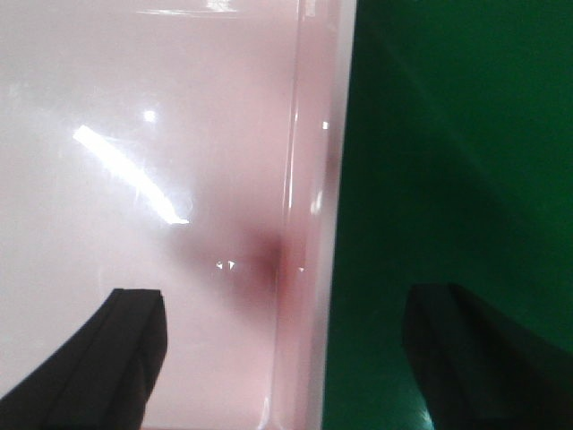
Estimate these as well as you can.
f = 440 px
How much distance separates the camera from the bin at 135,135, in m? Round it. 0.23 meters.
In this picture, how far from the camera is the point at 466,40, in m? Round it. 0.23 meters.
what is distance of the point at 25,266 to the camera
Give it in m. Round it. 0.22 meters.
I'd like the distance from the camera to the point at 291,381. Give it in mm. 220 millimeters.
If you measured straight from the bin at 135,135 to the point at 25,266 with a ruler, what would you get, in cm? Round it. 8 centimeters.
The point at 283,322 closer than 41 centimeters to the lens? Yes.
